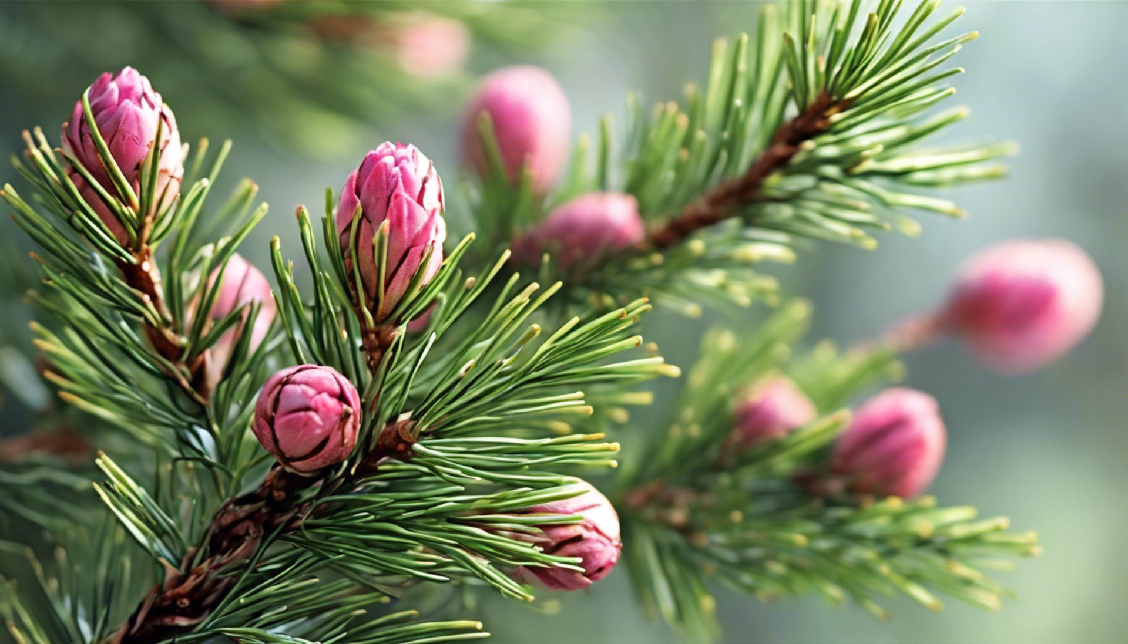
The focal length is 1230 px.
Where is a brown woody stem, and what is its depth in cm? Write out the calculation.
Pixel: (749, 179)
Edge pixels: (641, 247), (846, 100)
Size in the image = √((846 - 641)² + (247 - 100)²) = 252 px
Physical size ≈ 3.6 cm
Distance = focal length × physical size / size in the image = 1230 × 3.6 / 252 = 17.6 cm
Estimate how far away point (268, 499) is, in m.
0.144
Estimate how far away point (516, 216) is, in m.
0.194
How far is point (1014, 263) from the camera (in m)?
0.227
